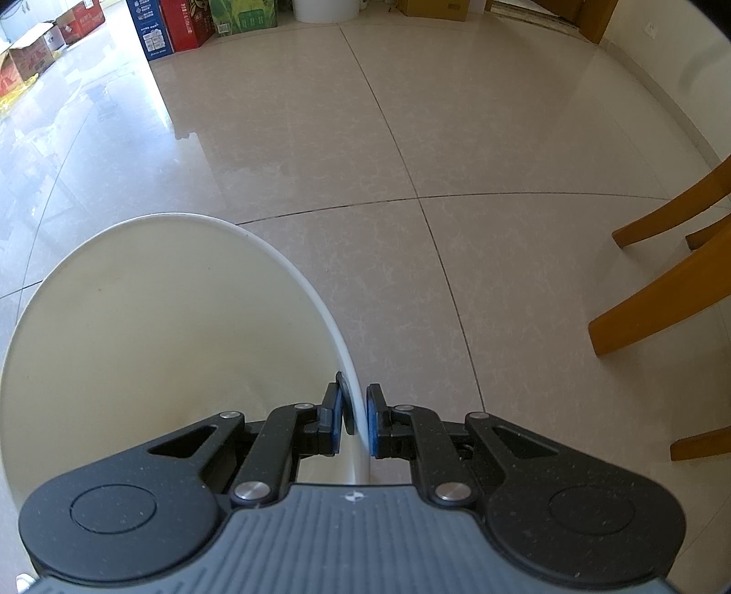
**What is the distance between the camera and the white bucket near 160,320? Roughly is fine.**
The depth is 20 cm.

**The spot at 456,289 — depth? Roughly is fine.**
45 cm.

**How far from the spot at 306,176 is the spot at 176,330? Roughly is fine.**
I get 38 cm.

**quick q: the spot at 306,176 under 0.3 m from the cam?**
Nope

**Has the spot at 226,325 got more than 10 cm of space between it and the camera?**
Yep

